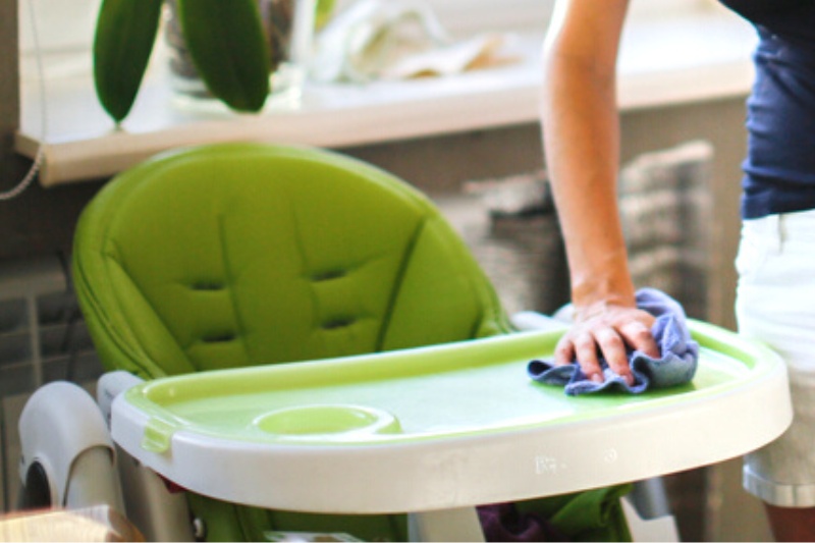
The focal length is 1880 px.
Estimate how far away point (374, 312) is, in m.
1.77
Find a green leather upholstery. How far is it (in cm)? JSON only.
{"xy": [277, 286], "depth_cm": 173.8}
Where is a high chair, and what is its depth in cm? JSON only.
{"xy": [344, 370], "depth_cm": 155.2}
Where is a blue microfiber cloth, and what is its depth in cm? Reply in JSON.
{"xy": [639, 362], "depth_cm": 145.7}
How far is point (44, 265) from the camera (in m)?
1.84
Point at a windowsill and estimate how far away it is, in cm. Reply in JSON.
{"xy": [382, 106], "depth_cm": 192.4}
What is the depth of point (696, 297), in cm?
226.8
